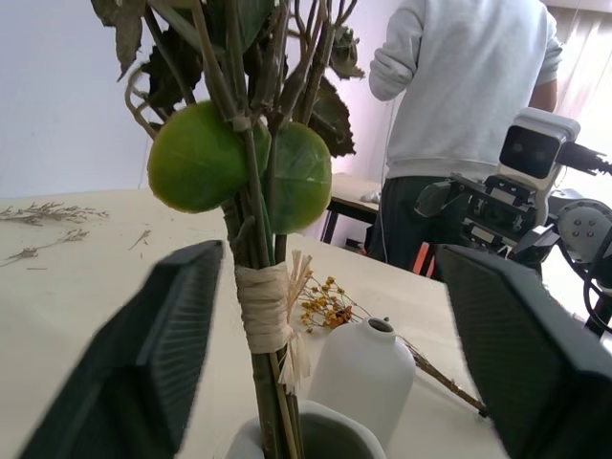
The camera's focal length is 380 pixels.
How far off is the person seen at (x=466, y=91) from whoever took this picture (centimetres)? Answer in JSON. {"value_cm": 100.7}
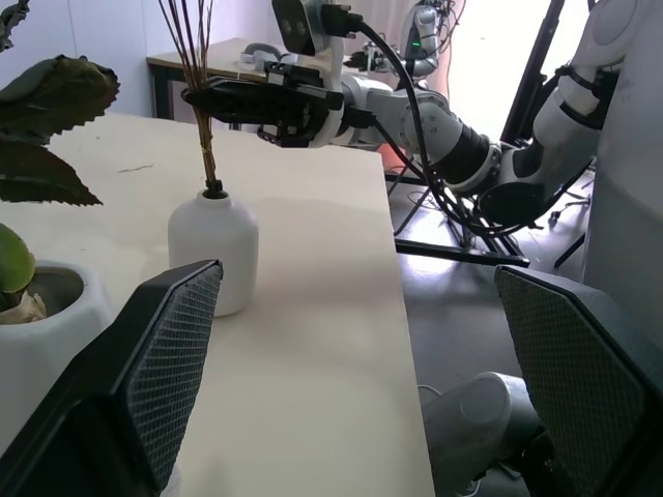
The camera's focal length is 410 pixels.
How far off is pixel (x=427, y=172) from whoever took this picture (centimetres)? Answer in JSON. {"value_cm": 39.7}
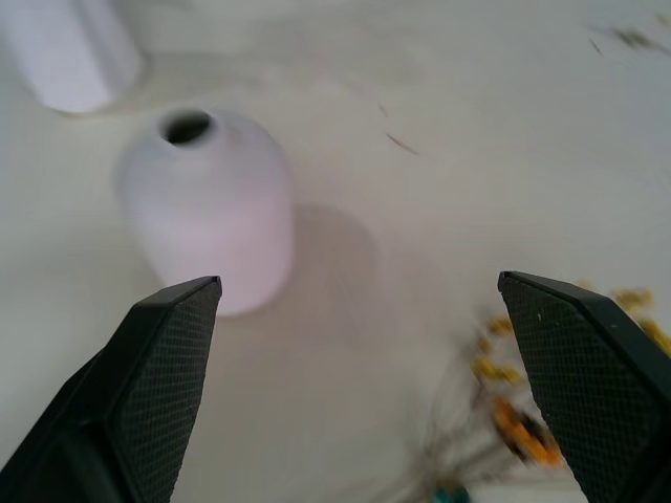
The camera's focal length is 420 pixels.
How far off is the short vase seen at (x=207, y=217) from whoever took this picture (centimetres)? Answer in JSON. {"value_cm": 14.7}
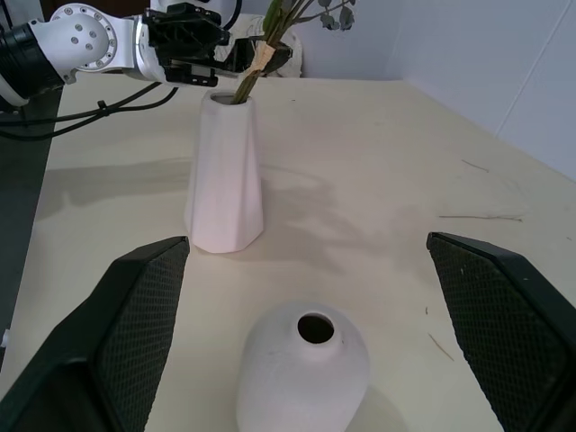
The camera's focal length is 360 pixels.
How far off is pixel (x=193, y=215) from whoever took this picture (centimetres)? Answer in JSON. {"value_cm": 31.5}
